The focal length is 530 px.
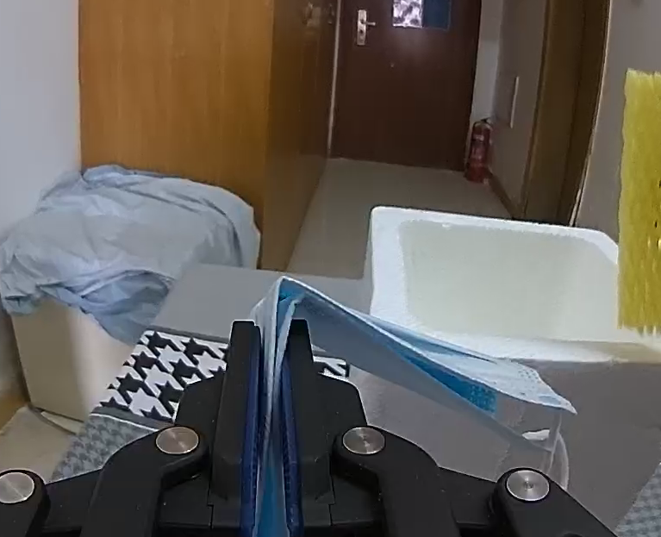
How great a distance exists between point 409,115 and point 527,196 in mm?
1304

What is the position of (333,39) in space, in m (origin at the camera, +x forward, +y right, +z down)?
(3.458, 0.049, -1.587)

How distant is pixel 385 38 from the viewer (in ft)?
11.750

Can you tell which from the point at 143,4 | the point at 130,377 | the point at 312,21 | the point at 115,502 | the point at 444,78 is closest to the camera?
the point at 115,502

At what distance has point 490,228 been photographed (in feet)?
1.166

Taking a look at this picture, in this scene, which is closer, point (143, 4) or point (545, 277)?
point (545, 277)

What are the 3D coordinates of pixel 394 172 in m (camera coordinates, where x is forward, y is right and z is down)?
(3.775, 0.466, -0.680)

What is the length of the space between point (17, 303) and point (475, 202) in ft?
9.257

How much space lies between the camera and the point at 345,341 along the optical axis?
0.396 ft

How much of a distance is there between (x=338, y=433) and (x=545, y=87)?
294.9 cm

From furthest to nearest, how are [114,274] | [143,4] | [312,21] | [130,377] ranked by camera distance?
1. [312,21]
2. [143,4]
3. [114,274]
4. [130,377]

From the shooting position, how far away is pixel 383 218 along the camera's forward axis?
1.148ft

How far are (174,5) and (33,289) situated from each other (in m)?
0.845

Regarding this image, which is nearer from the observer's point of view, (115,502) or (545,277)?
(115,502)

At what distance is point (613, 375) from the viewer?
0.213m

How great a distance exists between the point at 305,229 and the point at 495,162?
1674mm

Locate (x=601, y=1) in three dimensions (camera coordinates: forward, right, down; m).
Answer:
(1.934, 1.261, -1.130)

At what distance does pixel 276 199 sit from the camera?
1758 millimetres

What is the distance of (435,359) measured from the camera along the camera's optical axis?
0.420 ft

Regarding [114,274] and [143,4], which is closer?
[114,274]

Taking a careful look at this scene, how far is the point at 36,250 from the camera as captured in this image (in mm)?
1104

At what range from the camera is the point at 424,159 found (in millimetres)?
3951

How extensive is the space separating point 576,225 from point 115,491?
239.2 cm
